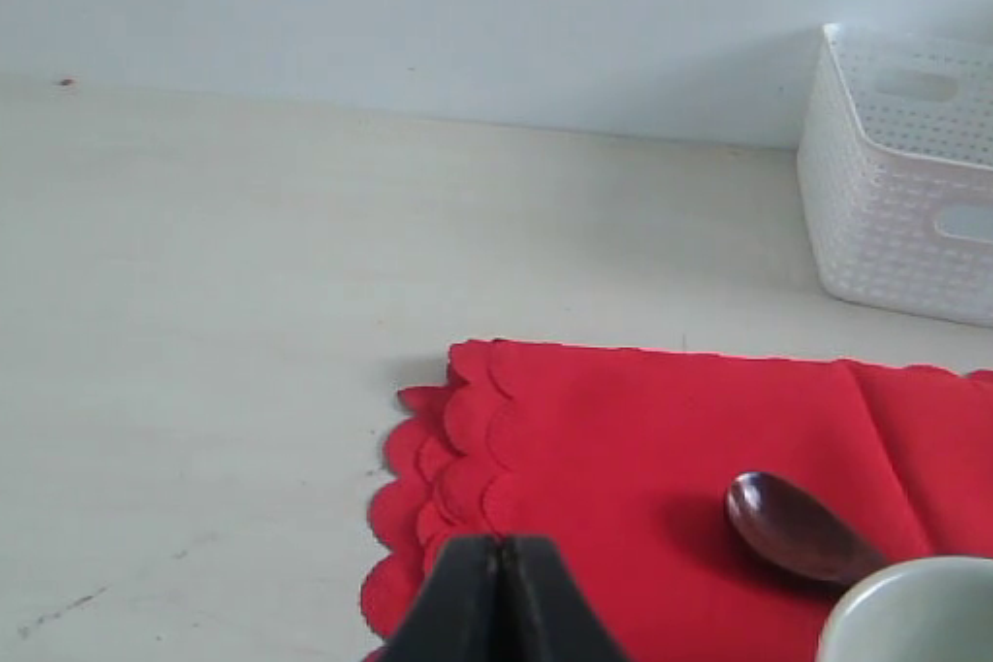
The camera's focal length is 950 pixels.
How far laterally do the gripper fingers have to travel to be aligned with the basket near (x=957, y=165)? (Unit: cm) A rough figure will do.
Right: 21cm.

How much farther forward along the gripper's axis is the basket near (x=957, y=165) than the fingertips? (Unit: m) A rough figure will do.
0.35m.

